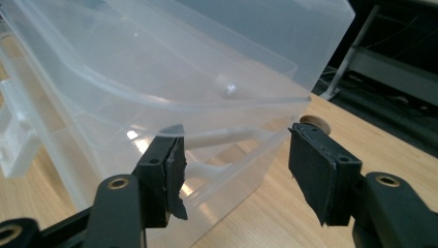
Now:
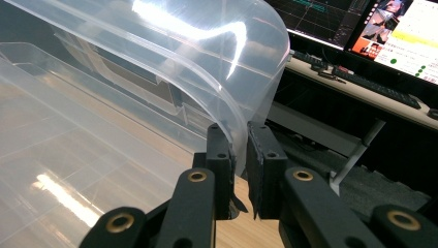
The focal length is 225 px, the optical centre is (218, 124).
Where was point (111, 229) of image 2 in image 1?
on the gripper
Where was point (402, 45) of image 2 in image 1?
out of view
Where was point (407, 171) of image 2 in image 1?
out of view
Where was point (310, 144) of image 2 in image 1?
[419, 108]
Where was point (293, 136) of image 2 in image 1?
[396, 99]
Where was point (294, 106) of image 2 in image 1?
[404, 60]
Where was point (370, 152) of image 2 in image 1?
out of view
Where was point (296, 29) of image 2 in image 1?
out of view
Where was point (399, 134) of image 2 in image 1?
out of view
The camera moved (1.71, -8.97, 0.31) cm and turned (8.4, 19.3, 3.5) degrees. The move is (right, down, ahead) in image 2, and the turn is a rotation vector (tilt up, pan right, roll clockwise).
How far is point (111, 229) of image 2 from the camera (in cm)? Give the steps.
In image 1: it moves with the camera, so can't triangulate
Depth ≈ 5.2 cm
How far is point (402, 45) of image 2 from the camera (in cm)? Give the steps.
In image 1: out of view, so can't triangulate
Depth ≈ 122.8 cm
